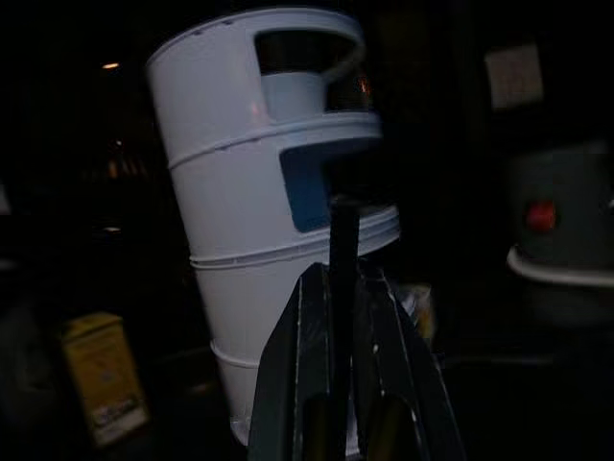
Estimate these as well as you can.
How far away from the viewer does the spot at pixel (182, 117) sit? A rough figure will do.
35 cm
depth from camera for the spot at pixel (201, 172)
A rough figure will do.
35 cm
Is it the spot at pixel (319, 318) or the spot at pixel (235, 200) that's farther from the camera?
The spot at pixel (235, 200)
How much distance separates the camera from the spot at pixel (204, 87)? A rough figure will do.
33 cm
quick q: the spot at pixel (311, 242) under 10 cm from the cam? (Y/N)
N
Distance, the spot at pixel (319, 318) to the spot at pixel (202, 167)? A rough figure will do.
29 cm
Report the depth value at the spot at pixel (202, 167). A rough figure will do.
35 cm
